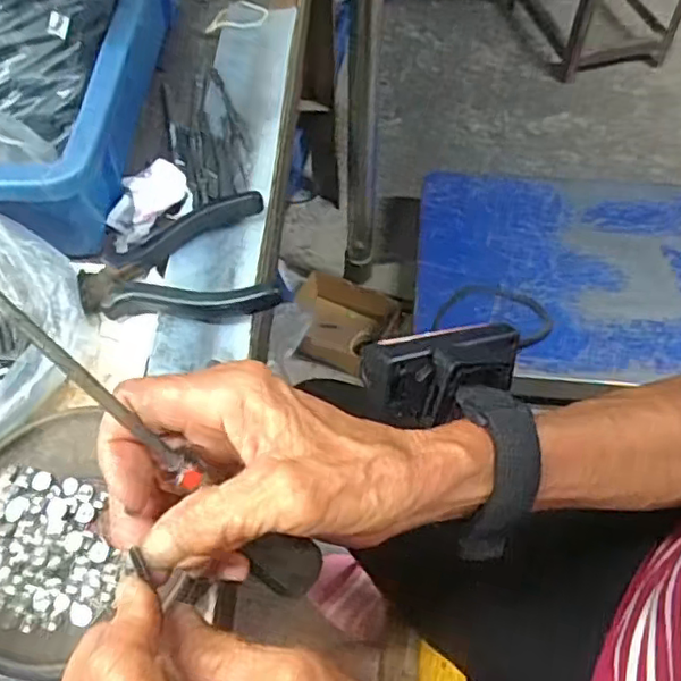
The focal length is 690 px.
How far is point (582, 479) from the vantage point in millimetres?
289

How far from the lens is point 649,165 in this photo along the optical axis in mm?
1362

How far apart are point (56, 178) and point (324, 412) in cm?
18.8

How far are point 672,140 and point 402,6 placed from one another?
70.9cm

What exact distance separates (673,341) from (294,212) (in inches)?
26.54

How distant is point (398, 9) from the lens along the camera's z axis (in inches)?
65.30

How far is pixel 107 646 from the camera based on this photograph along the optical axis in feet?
0.615

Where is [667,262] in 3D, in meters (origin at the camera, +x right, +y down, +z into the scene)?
(0.501, -0.119, 1.069)

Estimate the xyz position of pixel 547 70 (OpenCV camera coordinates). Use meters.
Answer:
(0.460, -0.599, 1.548)

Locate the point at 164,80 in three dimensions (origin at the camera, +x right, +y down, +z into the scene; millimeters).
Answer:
(-124, -183, 484)

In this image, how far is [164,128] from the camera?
17.89 inches

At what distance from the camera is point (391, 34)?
1.612 m

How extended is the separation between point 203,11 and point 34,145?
22.5 centimetres

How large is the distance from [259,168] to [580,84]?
4.229 ft

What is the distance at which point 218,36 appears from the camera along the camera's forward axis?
0.508 metres

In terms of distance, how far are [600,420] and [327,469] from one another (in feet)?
0.447

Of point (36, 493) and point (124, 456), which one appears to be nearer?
point (124, 456)

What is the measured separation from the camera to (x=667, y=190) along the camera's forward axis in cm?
116.6

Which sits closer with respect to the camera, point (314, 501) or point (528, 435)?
point (314, 501)

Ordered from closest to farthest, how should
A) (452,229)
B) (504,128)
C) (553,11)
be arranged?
(452,229), (504,128), (553,11)

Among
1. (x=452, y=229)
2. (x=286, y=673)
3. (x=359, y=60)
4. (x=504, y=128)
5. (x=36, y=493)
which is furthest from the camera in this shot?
(x=504, y=128)

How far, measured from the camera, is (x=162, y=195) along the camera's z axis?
0.401m
